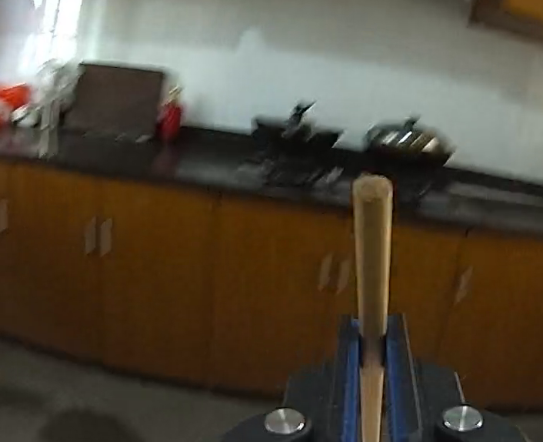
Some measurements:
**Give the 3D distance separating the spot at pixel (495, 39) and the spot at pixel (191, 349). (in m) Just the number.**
1.69

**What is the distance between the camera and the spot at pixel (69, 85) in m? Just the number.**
1.84

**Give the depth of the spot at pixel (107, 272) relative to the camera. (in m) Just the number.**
1.48

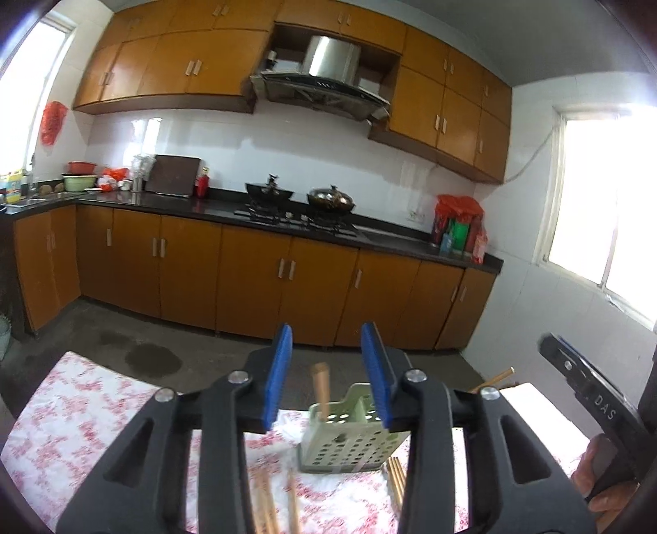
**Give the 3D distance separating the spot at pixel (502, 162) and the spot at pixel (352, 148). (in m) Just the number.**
1.26

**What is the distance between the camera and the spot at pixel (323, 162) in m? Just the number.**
1.74

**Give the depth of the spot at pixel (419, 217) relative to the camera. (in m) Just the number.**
1.99

